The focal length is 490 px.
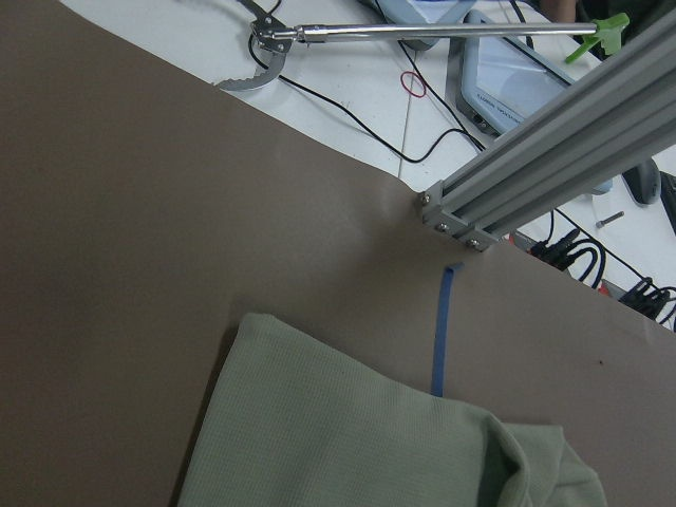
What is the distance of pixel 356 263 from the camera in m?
0.341

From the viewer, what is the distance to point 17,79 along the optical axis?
0.274m

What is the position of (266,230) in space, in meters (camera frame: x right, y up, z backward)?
(-0.046, 0.016, -0.315)

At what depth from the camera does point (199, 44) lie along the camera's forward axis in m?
0.488

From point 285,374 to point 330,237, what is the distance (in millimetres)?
102

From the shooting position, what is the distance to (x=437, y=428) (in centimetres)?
31.8

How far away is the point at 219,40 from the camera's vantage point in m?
0.504

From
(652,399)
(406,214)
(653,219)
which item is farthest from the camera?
(653,219)

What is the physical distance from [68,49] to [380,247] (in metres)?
0.237

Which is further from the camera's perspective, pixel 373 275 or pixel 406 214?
pixel 406 214

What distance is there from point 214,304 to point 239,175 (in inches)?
3.62

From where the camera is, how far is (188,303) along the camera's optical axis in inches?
10.64

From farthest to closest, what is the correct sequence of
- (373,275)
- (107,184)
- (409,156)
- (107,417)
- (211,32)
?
1. (409,156)
2. (211,32)
3. (373,275)
4. (107,184)
5. (107,417)

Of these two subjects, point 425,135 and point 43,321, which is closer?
point 43,321

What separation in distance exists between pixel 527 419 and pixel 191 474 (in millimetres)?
244

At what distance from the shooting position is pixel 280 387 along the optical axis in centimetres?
27.7

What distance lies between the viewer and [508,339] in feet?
1.265

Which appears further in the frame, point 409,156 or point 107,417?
point 409,156

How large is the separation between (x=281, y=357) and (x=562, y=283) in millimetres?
292

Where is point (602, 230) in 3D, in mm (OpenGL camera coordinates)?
(395, 38, -734)

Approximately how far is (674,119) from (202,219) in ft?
0.862

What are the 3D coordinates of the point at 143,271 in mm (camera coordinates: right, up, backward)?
(-106, -8, -265)

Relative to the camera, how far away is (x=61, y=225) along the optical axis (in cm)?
25.4
